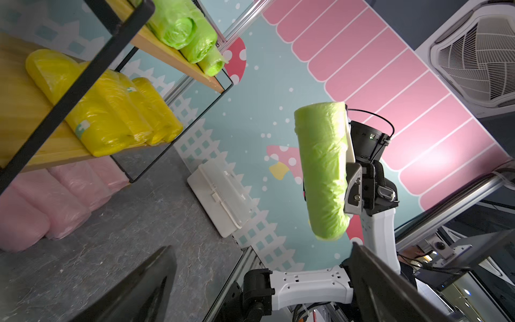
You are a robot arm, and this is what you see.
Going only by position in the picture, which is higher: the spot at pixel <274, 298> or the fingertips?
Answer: the fingertips
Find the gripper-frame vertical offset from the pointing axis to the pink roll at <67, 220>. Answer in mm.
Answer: down: 119 mm
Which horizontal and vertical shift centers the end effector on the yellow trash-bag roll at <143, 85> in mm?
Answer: left: 244 mm / up: 42 mm
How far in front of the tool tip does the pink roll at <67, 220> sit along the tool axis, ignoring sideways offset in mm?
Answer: 142 mm
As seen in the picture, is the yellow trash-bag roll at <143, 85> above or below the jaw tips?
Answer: above
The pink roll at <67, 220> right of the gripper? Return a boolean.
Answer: false
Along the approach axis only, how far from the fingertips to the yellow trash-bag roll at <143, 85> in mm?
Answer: 338 mm
